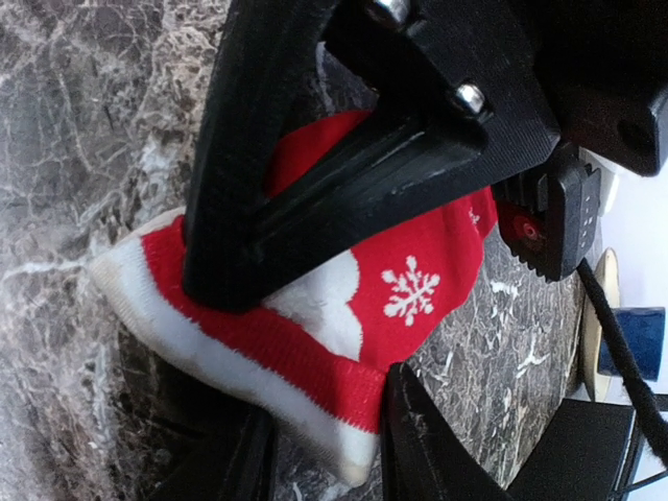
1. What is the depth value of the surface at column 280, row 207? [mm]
69 millimetres
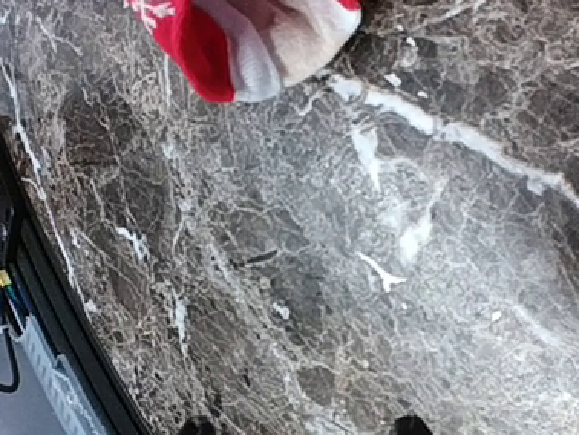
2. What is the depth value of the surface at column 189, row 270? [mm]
219 millimetres
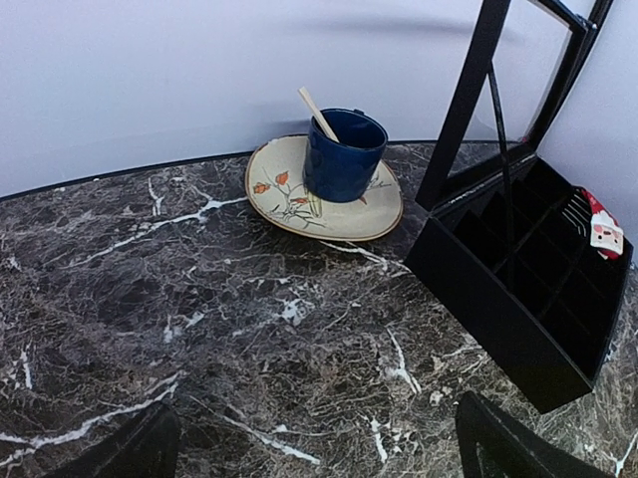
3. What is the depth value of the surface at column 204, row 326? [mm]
293 millimetres
